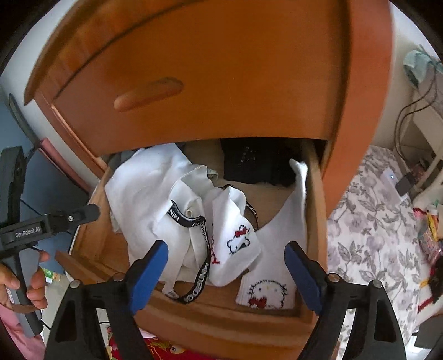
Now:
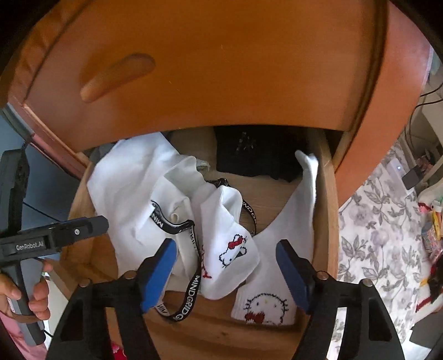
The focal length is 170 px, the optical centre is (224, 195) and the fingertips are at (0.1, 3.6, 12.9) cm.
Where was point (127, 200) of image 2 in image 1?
[146, 199]
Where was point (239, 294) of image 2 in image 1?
[243, 281]
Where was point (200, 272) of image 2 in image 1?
[209, 260]
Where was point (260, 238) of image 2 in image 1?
[261, 233]
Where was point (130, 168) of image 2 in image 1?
[149, 173]
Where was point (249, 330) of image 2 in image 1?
[252, 315]
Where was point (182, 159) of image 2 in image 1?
[195, 168]
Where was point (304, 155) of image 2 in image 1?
[296, 162]
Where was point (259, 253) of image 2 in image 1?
[260, 244]
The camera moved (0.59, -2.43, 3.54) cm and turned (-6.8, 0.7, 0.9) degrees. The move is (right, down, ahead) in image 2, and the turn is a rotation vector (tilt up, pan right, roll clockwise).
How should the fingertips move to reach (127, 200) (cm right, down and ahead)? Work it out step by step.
Same point in image 1: (146, 199)
Lens distortion: large, but it has little effect on this depth
Corrected for the turn = (146, 199) rotated by (6.8, -0.7, -0.9) degrees = (143, 180)
Parallax in y = 180 − 200 = -20 px
Pixels from centre = 180 − 195 = -15 px
Depth = (focal length × move down − pixels from centre × move ahead) / parallax = (170 × (-2.43) − (-15) × 3.54) / (-20) = (-413.1 − (-53.1)) / (-20) = -360 / (-20) = 18.0 cm
Right of the camera ≈ -11.6 cm
Down from the camera ≈ 0.6 cm
Offset = (right, down, depth) − fingertips = (-11.6, 0.6, 18.0) − (0.1, 3.6, 12.9) = (-11.7, -3.0, 5.1) cm
Is that point where the fingertips would close? no
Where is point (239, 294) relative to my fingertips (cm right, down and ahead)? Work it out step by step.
Same point in image 1: (243, 281)
Lens distortion: too large to triangulate
Estimated depth ≈ 15.2 cm
Right of the camera ≈ 1.6 cm
Down from the camera ≈ 10.2 cm
Offset = (right, down, depth) − fingertips = (1.6, 10.2, 15.2) − (0.1, 3.6, 12.9) = (1.5, 6.6, 2.3) cm
Is that point where the fingertips would close? no
